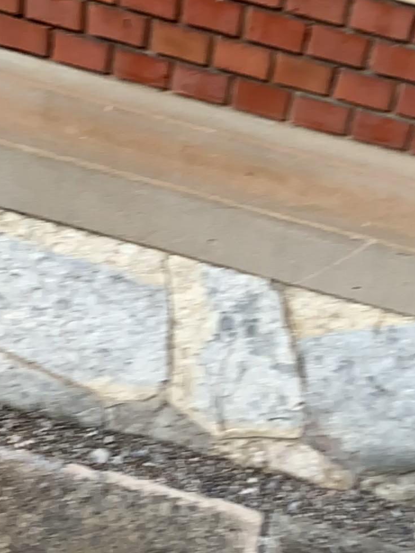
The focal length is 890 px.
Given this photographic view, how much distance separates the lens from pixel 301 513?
2067 millimetres

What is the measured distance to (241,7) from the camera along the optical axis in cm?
166

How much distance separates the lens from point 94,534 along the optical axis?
76.1 inches

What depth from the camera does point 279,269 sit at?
1830mm

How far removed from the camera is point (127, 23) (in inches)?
68.0

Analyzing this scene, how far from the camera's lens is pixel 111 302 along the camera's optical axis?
6.45ft

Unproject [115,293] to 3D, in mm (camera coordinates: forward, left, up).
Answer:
(1951, 199, -38)

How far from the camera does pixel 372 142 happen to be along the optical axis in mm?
1751

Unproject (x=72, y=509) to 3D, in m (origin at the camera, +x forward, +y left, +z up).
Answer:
(1.98, 0.29, -0.50)

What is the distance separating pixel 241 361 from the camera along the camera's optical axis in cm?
198

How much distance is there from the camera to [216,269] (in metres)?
1.86

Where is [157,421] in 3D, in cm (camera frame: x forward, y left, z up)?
(212, 12, -34)
